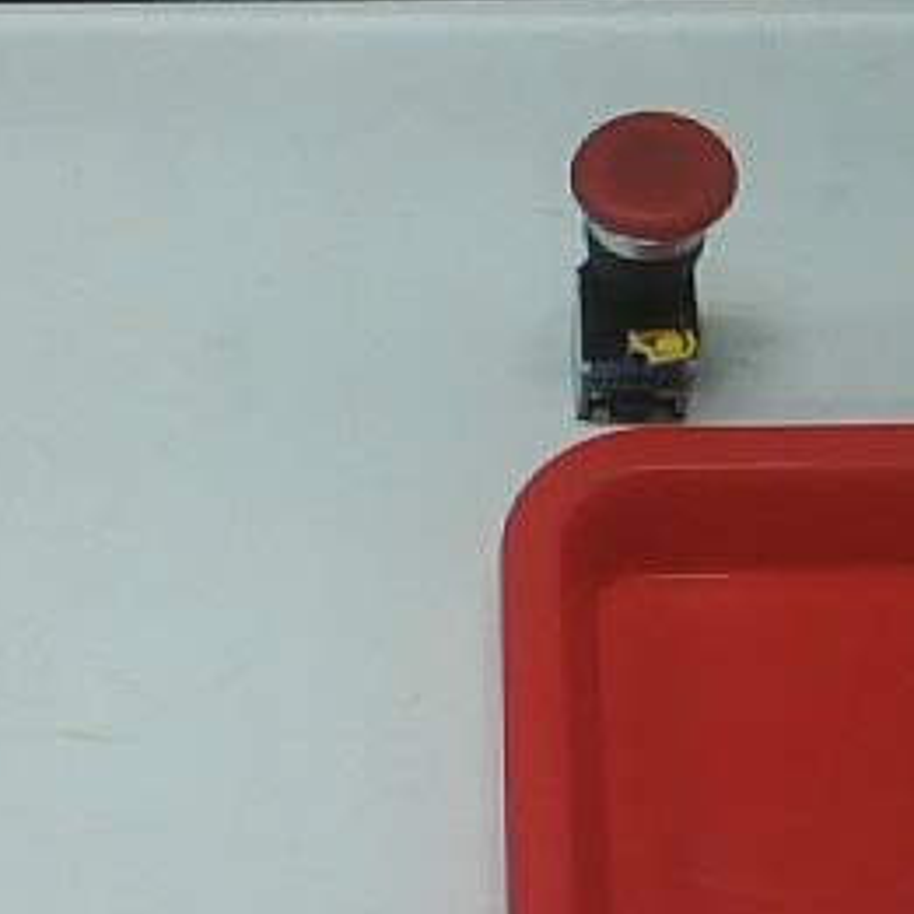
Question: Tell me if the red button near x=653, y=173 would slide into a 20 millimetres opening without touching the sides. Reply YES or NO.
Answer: NO

